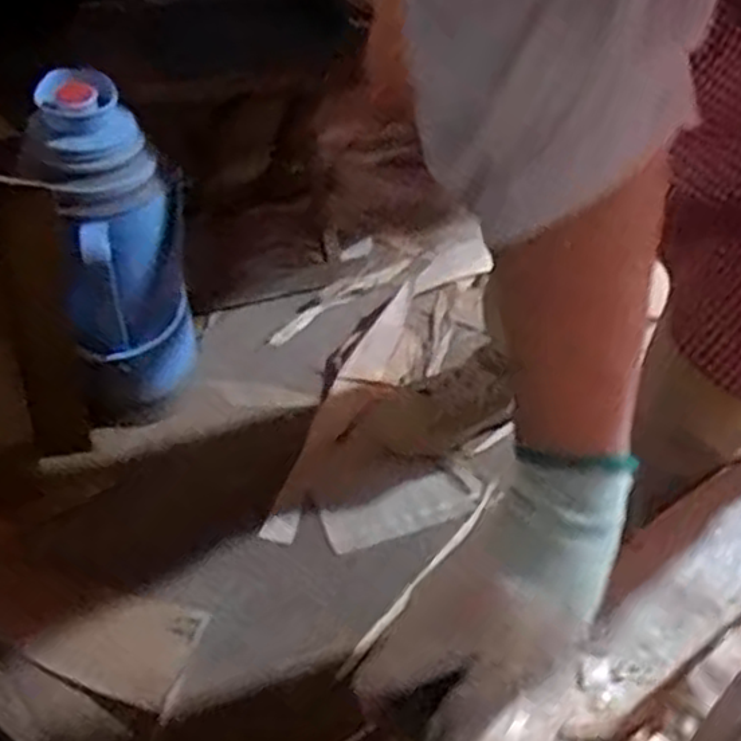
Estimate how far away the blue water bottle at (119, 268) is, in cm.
94.2
